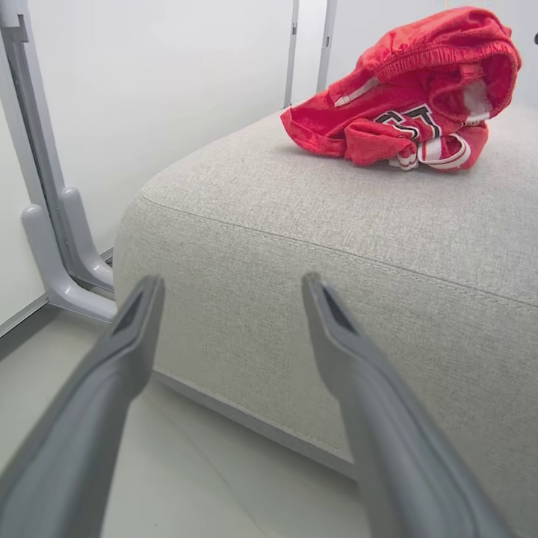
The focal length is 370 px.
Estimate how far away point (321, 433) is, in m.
0.37
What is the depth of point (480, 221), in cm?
30.1
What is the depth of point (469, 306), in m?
0.26
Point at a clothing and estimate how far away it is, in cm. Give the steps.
Pixel: (402, 113)
Edge pixels: (372, 47), (465, 168)
Size in pixels = √((465 − 372)² + (168 − 47)²) = 153 px
True size ≈ 14.9 cm
Depth = focal length × true size ÷ size in pixels = 370 × 14.9 ÷ 153 = 36.0 cm
